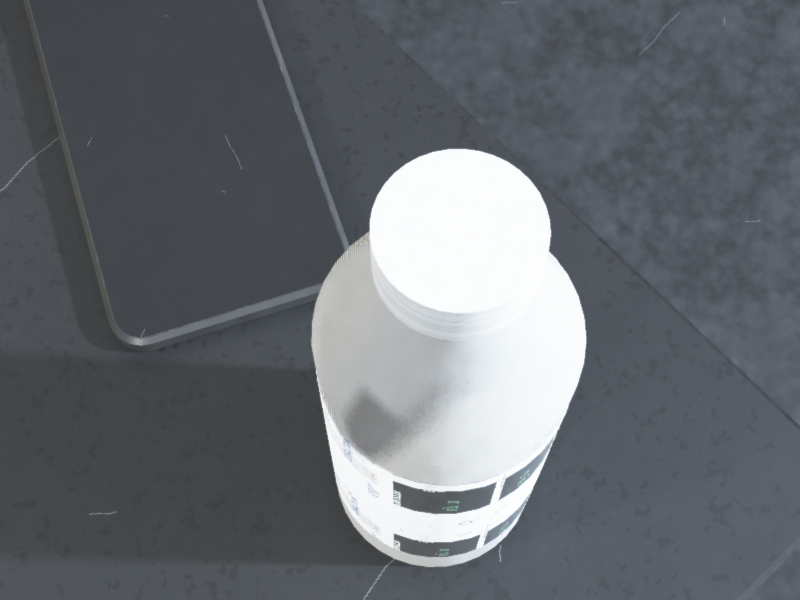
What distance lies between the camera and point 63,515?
0.345m

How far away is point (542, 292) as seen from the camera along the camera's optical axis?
0.739ft

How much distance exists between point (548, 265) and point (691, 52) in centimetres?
96.6

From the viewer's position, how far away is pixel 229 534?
343 millimetres

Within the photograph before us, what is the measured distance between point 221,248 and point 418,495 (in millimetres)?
132

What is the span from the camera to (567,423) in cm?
35.6

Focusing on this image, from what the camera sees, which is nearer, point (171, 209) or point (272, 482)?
point (272, 482)

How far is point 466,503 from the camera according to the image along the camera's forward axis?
26.9 centimetres

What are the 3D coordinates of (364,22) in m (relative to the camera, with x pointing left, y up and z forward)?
(0.012, 0.092, 0.408)

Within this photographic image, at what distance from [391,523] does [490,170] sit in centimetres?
12.0

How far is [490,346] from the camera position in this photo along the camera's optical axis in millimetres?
217

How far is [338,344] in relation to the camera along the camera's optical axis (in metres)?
0.236

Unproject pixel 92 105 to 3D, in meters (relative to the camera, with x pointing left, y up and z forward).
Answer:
(0.097, 0.061, 0.386)

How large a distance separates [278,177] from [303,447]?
8.4 cm

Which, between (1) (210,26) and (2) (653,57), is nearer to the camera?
(1) (210,26)

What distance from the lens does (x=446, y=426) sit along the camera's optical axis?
0.754 feet

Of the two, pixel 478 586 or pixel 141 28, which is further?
pixel 141 28

